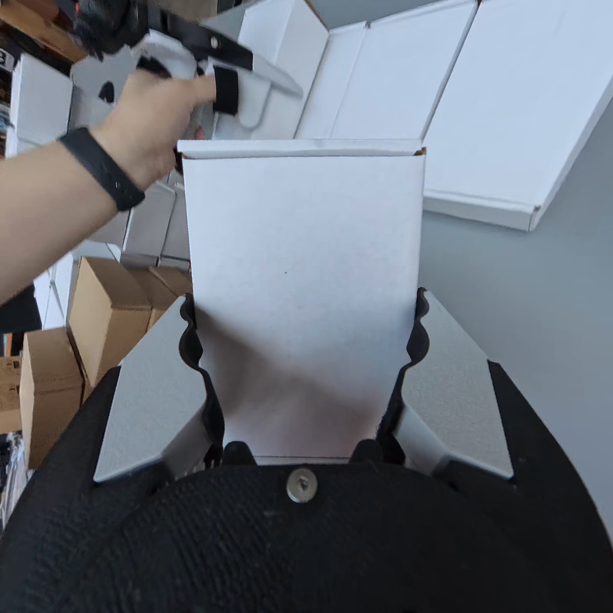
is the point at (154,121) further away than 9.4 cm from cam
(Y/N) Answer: Y
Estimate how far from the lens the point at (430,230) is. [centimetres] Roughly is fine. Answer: 27 cm or so.
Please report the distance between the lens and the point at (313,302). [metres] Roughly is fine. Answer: Its depth is about 0.12 m.
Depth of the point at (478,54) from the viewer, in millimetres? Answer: 207 mm or so.
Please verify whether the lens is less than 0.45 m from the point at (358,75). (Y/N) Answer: Y
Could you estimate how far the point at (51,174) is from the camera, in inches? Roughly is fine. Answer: Maybe 8 in.
